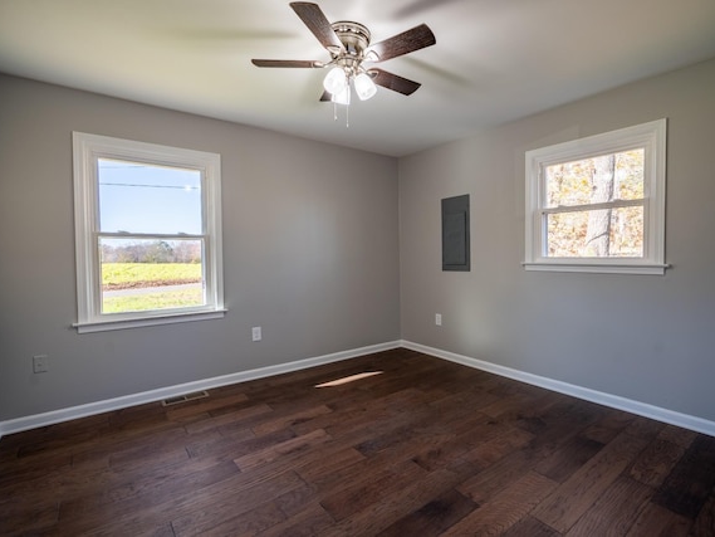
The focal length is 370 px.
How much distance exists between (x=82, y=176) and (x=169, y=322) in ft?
4.11

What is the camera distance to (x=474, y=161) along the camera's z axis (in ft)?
12.1

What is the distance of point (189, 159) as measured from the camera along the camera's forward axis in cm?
321

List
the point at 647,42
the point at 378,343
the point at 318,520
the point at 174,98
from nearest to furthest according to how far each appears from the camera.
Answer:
the point at 318,520 < the point at 647,42 < the point at 174,98 < the point at 378,343

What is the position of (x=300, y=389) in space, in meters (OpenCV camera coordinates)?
(-0.49, 1.07, 3.28)

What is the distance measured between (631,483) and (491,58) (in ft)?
8.27

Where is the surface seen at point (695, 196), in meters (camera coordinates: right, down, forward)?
(2.22, -0.47, 2.30)

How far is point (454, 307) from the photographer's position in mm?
3985

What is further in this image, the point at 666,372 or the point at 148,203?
the point at 148,203

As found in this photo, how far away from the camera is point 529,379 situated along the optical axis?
3254 mm

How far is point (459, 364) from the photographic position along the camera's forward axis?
12.7 ft

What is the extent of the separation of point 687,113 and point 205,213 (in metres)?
3.70

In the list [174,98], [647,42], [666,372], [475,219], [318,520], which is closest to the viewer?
[318,520]

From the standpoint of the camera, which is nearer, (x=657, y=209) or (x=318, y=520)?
(x=318, y=520)

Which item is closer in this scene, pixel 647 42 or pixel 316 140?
pixel 647 42

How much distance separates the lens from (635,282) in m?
2.58

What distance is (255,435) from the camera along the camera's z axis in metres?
2.48

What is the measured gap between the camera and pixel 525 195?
10.6 feet

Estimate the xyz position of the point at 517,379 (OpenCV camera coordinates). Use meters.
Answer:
(1.49, 1.03, 3.34)

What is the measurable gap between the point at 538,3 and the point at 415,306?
3258 millimetres

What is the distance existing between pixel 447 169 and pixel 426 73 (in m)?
1.63

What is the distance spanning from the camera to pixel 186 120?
319cm

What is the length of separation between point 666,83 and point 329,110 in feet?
7.96
